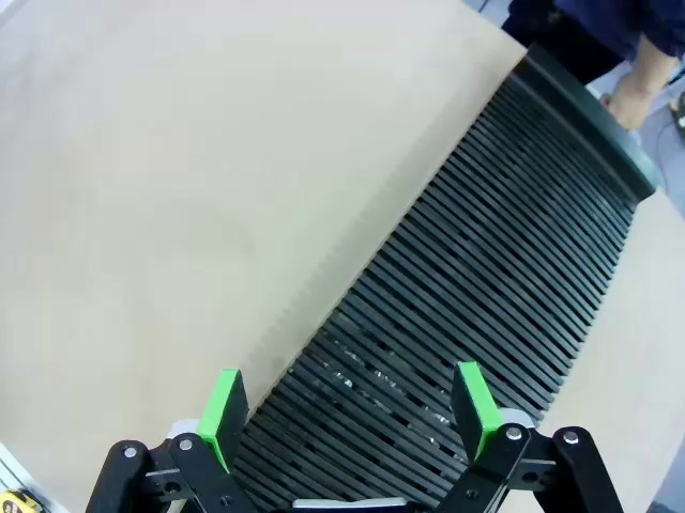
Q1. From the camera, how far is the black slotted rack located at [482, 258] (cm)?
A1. 26.1 centimetres, roughly.

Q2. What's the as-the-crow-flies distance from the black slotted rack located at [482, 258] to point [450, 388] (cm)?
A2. Around 9.3 centimetres, point to point.

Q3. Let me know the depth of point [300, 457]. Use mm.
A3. I'd estimate 221 millimetres.

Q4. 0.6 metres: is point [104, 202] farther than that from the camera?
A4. No.

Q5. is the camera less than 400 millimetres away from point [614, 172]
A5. Yes.

